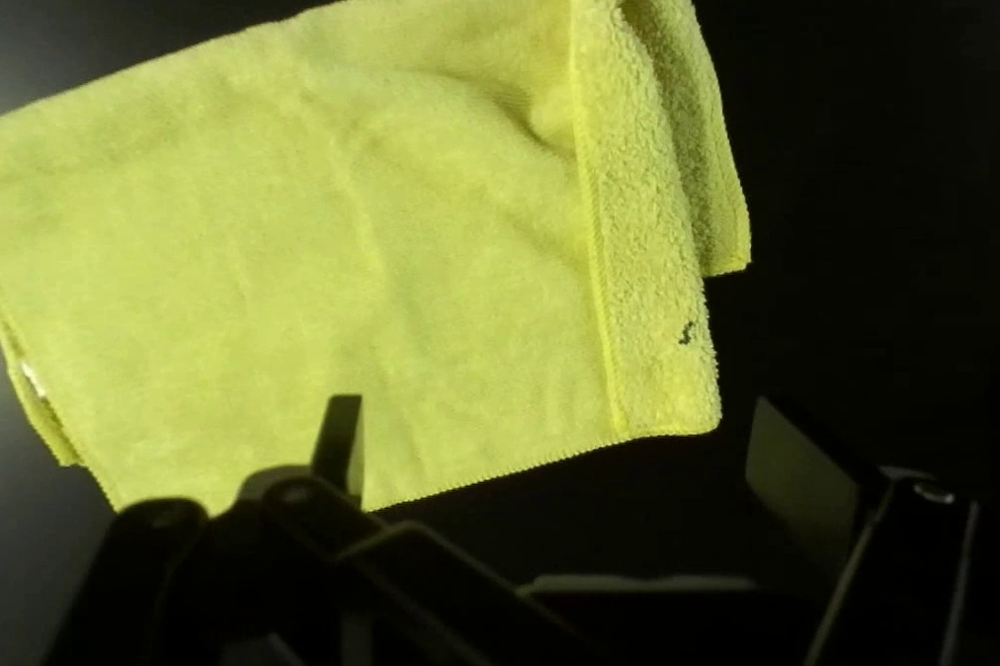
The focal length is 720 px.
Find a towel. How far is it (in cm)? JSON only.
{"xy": [391, 201], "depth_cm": 28.3}
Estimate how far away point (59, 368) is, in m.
0.303
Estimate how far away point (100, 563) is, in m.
0.097
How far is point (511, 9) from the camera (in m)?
0.270
